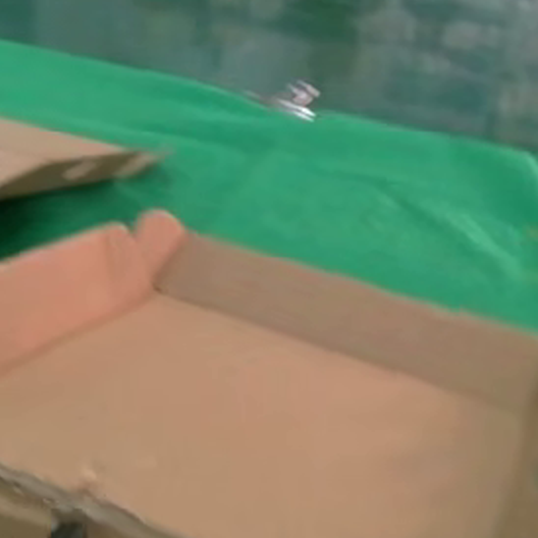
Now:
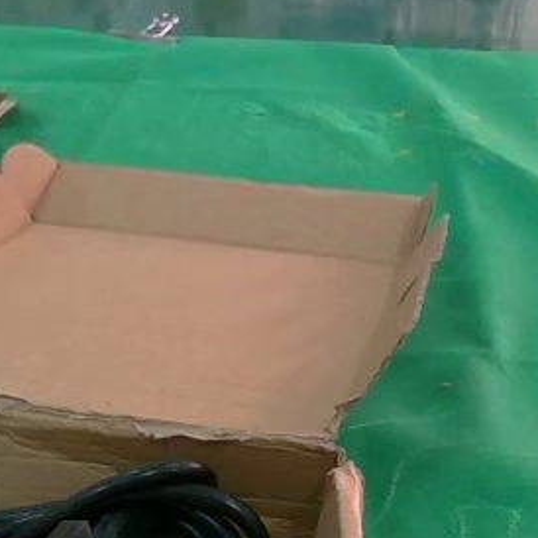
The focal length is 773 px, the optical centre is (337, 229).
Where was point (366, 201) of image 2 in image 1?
[503, 337]
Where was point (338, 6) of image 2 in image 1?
[452, 81]
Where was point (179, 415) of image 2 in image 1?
out of view
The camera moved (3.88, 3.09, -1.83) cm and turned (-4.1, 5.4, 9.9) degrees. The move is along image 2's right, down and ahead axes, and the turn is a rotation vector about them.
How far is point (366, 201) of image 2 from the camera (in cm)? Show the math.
In image 1: (503, 337)
Lens distortion: small
With the camera's turn undone = (503, 337) rotated by (4.1, -5.4, -9.9) degrees = (439, 257)
Parallax in x = 439 − 366 = 73 px
Pixels from centre = 439 − 337 = 102 px
Depth = (focal length × move right − pixels from centre × move ahead) / parallax = (773 × 3.88 − 102 × (-1.83)) / 73 = (2999.24 − (-186.66)) / 73 = 3185.9 / 73 = 43.6 cm
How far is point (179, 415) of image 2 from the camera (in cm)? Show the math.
In image 1: out of view, so can't triangulate
Depth by eye ≈ 28.4 cm
